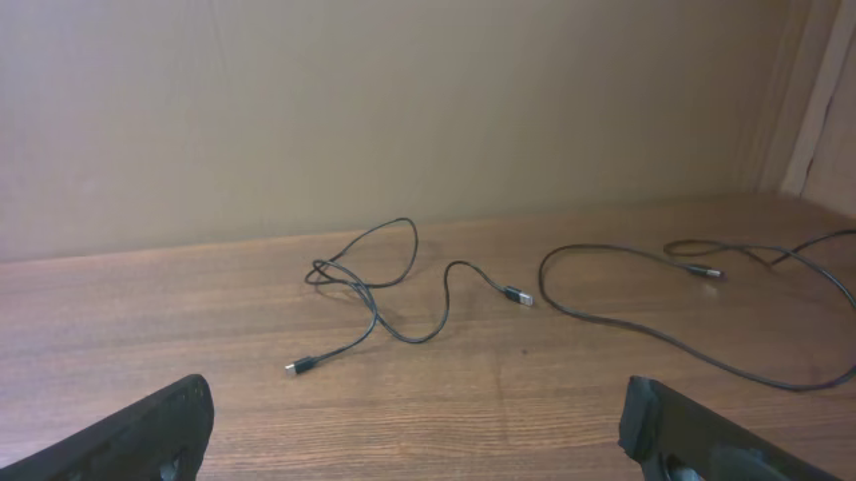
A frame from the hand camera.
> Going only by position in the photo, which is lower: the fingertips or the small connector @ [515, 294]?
the fingertips
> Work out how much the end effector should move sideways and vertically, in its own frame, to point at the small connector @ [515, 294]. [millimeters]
90 mm to the right / 160 mm down
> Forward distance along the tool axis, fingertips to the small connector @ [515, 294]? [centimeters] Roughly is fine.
30 cm
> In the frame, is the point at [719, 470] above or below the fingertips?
below
